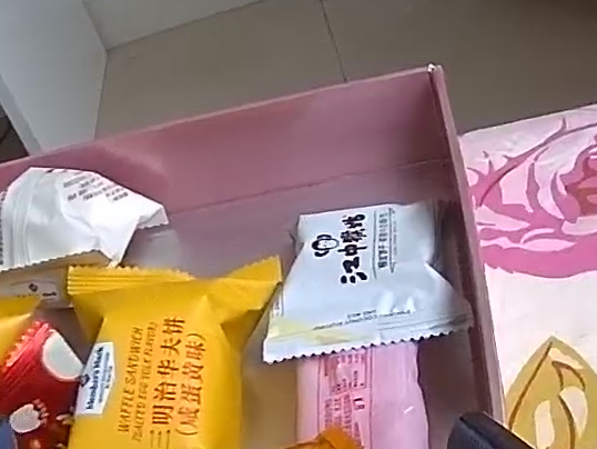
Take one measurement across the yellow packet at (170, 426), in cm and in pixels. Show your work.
Actual size ≈ 4.8 cm
Edges: (76, 406), (239, 441)
Size in pixels = √((239 − 76)² + (441 − 406)²) = 167 px
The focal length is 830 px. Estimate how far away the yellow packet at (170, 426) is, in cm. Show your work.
Depth = focal length × actual size / size in pixels = 830 × 4.8 / 167 = 23.9 cm
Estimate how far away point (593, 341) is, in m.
0.249
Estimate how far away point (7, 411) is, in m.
0.242
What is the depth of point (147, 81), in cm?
111.9
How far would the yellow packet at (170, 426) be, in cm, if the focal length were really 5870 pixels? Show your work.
Depth = focal length × actual size / size in pixels = 5870 × 4.8 / 167 = 168.7 cm
